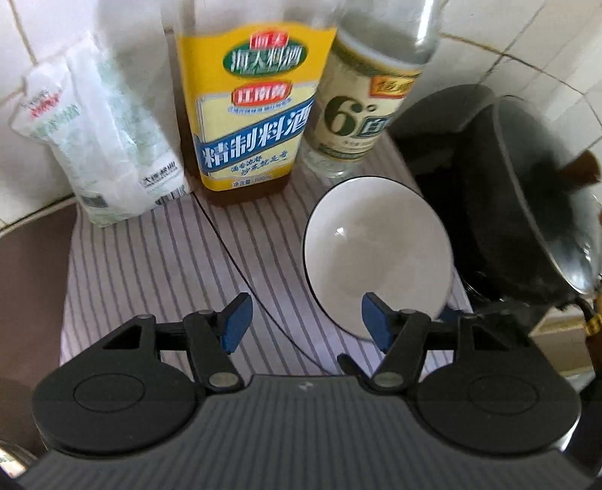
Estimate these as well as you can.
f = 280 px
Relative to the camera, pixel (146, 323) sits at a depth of 8cm.
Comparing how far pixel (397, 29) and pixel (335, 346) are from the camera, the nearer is pixel (397, 29).
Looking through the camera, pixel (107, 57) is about 11cm away.
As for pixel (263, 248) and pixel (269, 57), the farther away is pixel (263, 248).
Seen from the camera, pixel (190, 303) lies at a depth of 22cm.
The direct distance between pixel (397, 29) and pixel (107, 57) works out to 17cm.
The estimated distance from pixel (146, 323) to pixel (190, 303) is 14cm.
